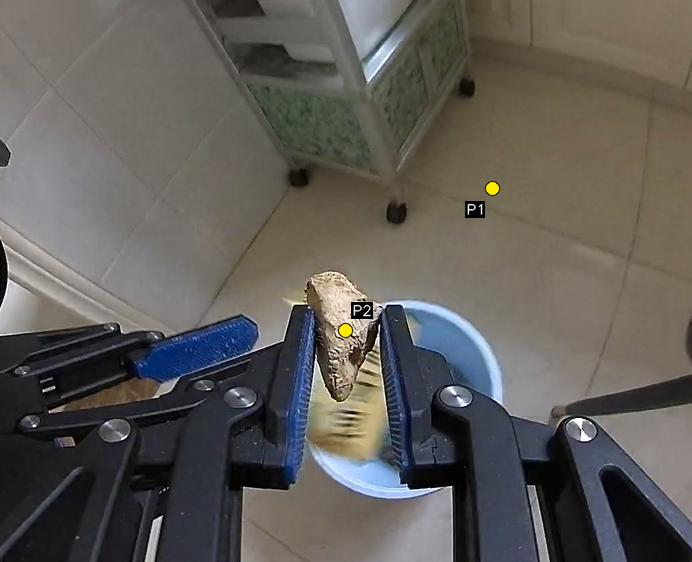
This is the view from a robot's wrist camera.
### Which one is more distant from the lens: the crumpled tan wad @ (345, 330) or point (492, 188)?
point (492, 188)

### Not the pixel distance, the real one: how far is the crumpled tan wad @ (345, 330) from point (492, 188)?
796 mm

